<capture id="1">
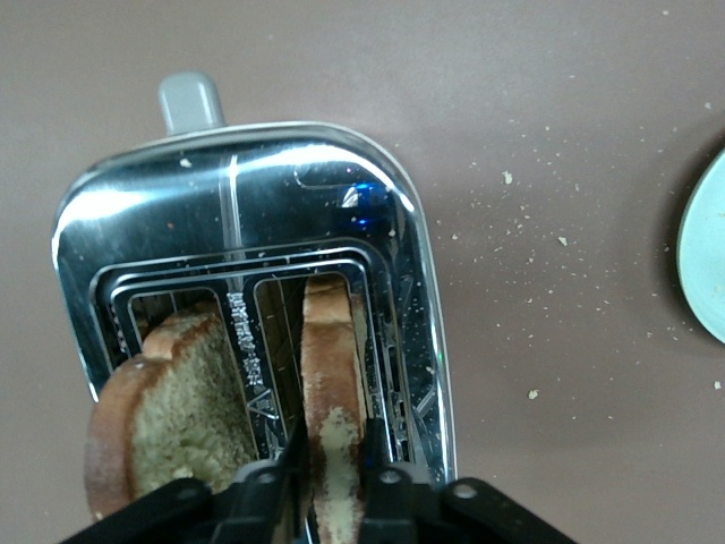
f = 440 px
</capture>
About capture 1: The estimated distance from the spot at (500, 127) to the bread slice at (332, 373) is 9.8 inches.
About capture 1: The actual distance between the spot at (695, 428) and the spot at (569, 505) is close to 5.1 inches.
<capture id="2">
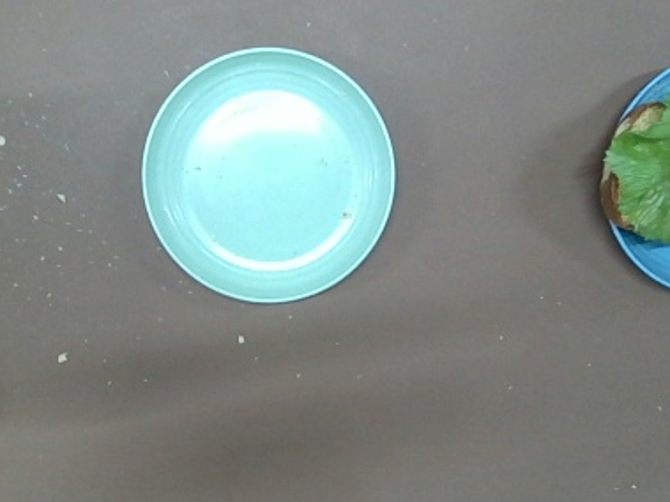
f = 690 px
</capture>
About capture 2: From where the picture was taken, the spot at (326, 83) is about 21.3 inches away.
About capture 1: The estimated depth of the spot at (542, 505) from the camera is 16.1 inches.
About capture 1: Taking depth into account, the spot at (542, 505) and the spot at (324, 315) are 14.5 inches apart.
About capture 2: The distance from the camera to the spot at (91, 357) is 22.1 inches.
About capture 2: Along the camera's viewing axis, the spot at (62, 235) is 21.6 inches out.
